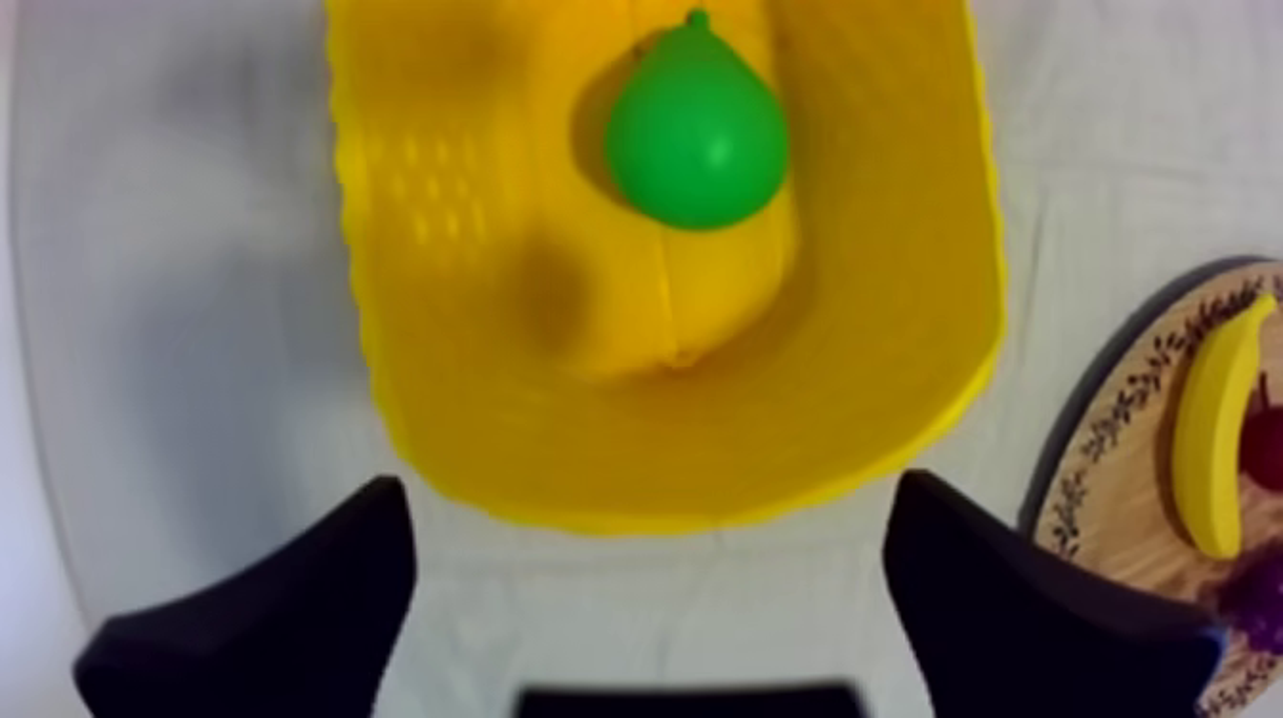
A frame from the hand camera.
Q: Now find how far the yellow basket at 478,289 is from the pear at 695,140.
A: around 10.3 centimetres
